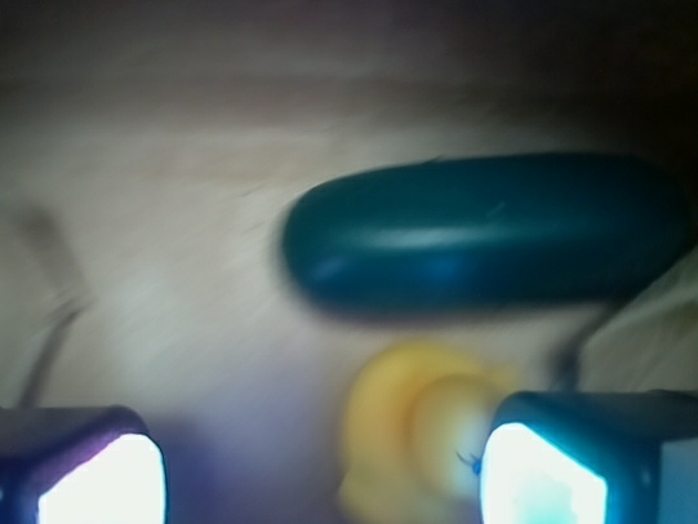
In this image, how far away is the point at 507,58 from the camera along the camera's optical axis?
8.9 cm

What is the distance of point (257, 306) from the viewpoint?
8.6cm

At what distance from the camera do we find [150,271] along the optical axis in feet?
0.276

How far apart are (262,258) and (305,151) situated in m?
0.024

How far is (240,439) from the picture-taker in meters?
0.081

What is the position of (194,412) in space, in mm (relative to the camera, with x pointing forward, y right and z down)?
(81, -31, 30)

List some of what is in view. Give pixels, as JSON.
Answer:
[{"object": "small yellow rubber duck", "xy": [408, 448]}]

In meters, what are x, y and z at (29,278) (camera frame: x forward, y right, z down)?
(0.081, -0.067, 0.003)

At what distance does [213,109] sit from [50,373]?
0.210 ft

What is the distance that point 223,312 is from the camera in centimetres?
8.4

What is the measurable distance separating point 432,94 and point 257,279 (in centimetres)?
5.3

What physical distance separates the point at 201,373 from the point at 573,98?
9.5cm

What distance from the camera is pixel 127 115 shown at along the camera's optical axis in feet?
0.280

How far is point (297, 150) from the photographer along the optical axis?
89mm

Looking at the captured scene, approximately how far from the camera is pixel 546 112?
0.091 m
